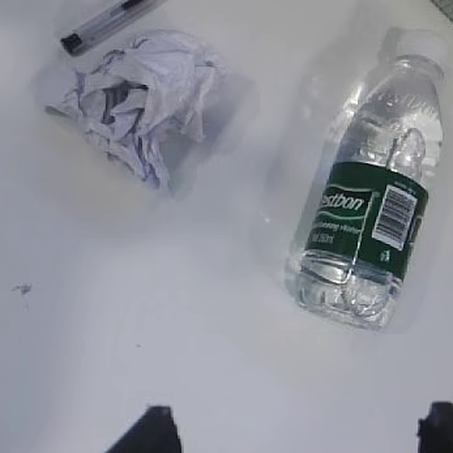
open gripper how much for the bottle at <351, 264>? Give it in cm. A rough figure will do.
5
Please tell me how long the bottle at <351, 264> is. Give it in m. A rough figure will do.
0.18
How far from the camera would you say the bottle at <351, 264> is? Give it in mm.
343
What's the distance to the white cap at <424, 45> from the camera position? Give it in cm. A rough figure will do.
38
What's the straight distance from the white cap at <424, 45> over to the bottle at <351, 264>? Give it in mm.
143
